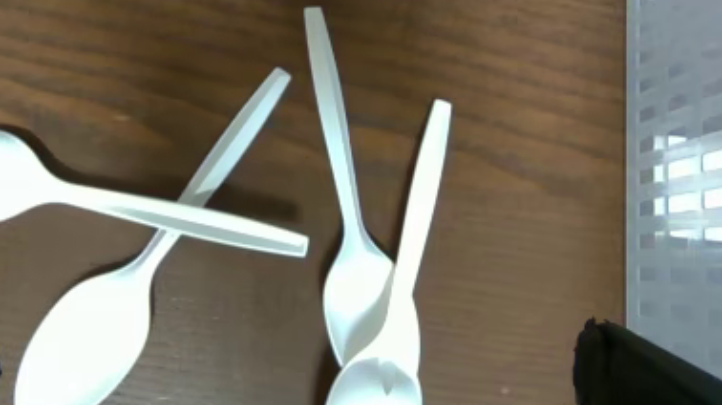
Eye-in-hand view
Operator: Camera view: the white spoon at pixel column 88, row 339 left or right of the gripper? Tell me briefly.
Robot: I'd say left.
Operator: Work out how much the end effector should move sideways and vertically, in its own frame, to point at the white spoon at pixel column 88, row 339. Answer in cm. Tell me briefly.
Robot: Move 7.0 centimeters to the left and 9.8 centimeters down.
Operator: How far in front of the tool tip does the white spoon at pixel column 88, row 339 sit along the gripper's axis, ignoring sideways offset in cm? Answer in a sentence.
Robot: The white spoon at pixel column 88, row 339 is 10.4 centimeters ahead.
